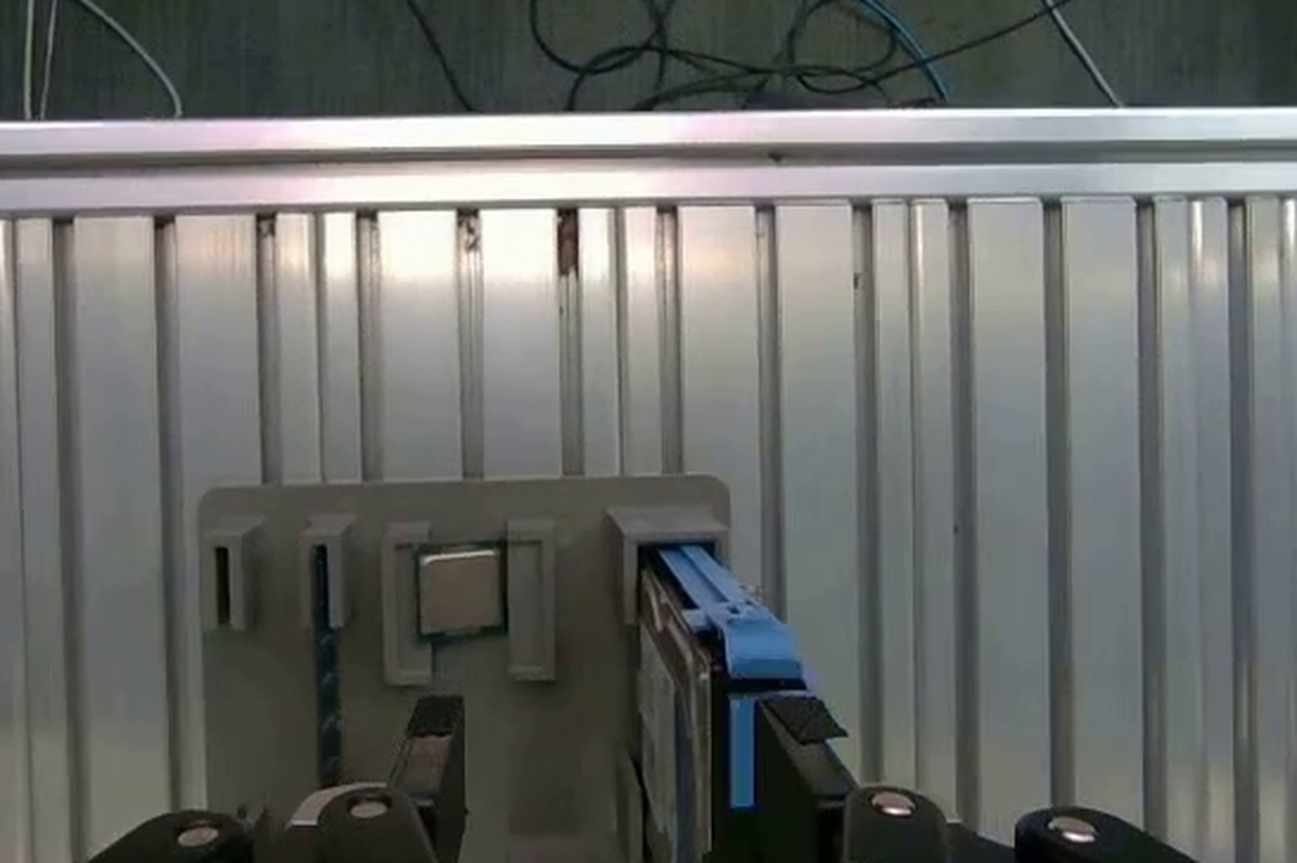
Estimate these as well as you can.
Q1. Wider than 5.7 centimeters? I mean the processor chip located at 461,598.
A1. nope

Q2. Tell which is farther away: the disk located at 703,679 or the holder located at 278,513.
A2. the holder

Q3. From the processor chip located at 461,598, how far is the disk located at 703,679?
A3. roughly 15.1 centimeters

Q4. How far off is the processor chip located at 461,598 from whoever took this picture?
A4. roughly 35.9 centimeters

